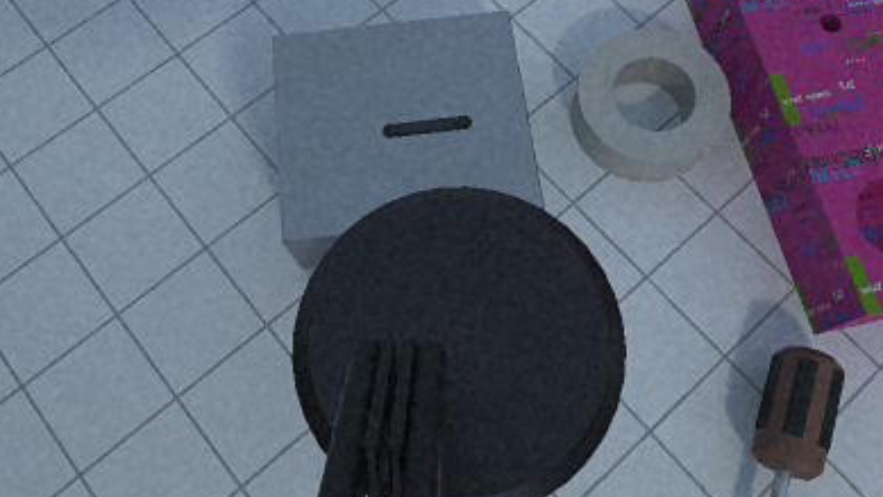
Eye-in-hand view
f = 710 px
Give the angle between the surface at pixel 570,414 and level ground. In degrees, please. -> 0 degrees.
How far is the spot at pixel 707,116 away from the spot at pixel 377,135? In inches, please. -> 4.9 in.
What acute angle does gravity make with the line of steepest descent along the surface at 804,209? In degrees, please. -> 0 degrees.
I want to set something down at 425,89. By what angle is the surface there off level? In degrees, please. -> 0 degrees.
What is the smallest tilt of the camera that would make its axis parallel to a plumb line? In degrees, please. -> 17 degrees.
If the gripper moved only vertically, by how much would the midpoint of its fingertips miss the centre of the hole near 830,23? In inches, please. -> 8.0 in.
